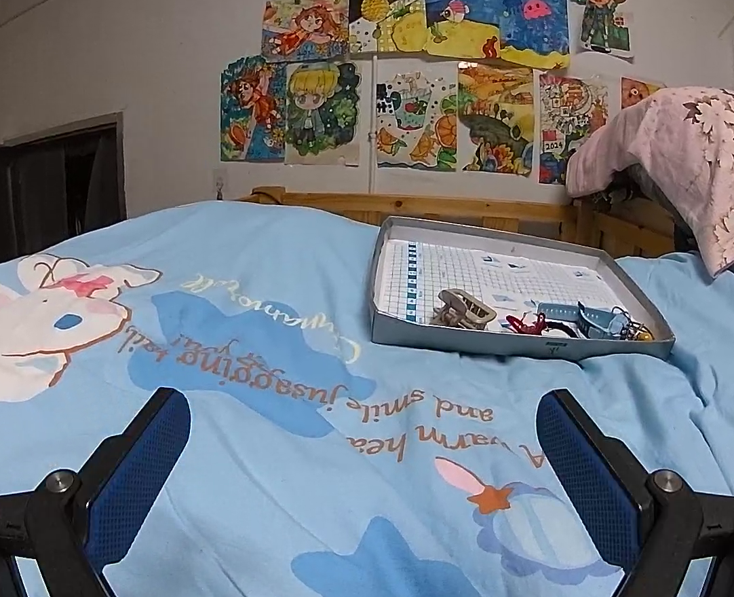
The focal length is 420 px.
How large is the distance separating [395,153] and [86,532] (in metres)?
1.348

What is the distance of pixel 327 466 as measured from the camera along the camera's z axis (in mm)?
225

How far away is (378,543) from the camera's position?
0.176m

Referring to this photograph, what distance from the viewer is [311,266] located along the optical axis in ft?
1.534

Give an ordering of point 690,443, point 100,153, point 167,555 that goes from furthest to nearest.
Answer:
point 100,153 → point 690,443 → point 167,555

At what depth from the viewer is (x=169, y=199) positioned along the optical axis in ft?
4.736

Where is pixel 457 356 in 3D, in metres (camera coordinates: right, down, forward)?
(0.085, 0.056, 0.387)

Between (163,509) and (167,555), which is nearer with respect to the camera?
(167,555)

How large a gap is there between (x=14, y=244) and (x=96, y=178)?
740 millimetres

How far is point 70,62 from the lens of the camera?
1.296 m

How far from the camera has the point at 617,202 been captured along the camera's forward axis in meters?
1.011

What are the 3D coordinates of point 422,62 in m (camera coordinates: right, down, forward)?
(0.180, -0.756, 1.184)

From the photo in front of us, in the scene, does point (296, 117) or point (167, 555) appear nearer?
point (167, 555)

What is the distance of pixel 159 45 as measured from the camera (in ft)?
4.089

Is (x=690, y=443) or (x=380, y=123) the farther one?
(x=380, y=123)

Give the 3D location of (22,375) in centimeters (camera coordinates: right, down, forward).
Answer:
(-22.7, 5.5, 20.4)

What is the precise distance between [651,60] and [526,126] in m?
0.592

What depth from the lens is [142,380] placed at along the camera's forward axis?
0.245m

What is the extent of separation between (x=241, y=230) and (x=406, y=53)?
3.303 ft

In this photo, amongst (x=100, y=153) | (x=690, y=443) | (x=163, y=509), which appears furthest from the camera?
(x=100, y=153)

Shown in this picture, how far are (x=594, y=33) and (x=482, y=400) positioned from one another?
1.407 meters

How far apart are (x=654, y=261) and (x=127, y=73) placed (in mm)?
1813

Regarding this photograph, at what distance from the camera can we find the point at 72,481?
6.3 centimetres
